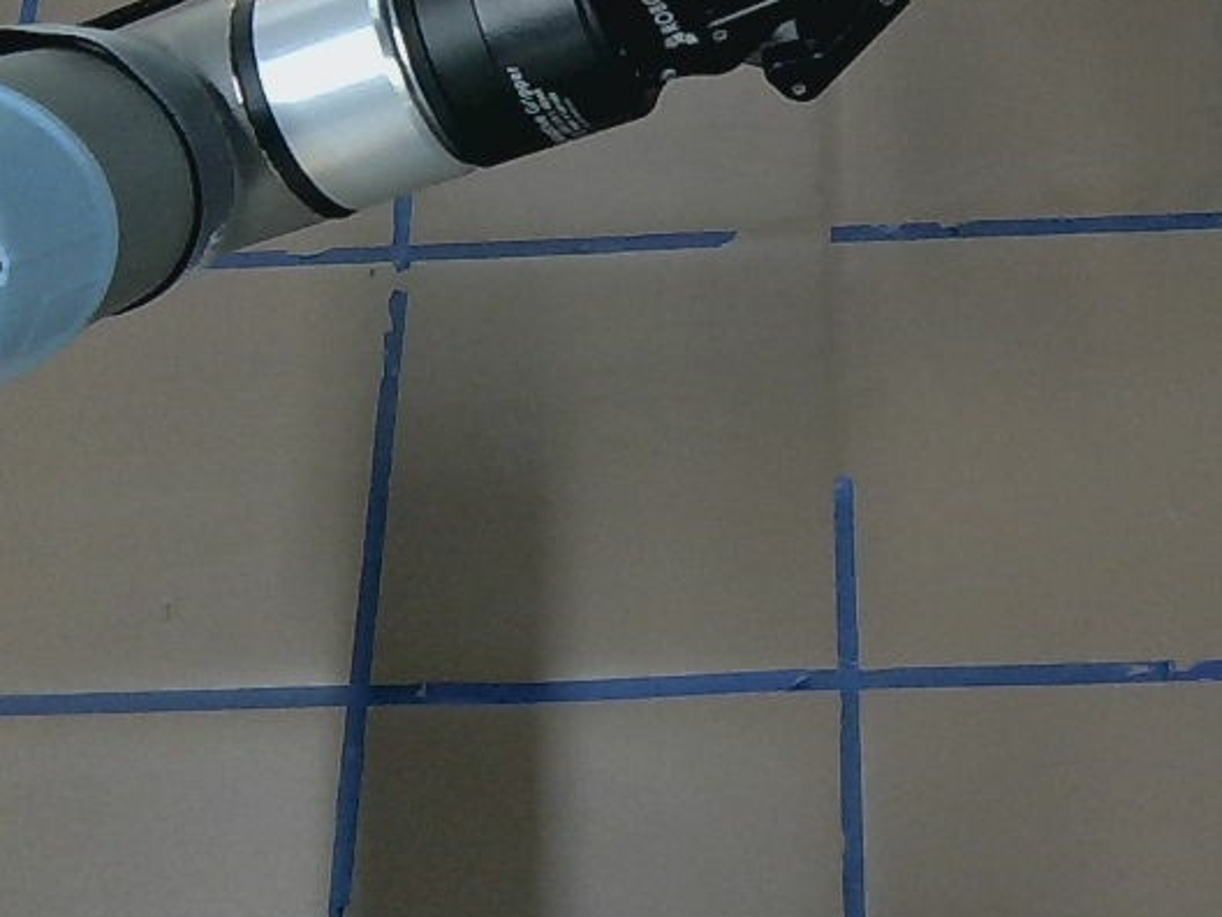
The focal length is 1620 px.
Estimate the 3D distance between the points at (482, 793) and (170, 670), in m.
0.172
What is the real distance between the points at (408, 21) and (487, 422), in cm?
41.8
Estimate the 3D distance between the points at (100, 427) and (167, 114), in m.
0.482
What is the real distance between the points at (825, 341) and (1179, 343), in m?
0.186
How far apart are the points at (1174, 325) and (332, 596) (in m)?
0.457
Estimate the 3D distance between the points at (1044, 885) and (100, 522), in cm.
50.7
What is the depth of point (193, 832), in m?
0.771
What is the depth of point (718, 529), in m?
0.822
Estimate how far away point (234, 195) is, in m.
0.474
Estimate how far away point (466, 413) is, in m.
0.856
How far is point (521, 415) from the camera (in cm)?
85.1
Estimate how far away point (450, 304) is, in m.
0.878
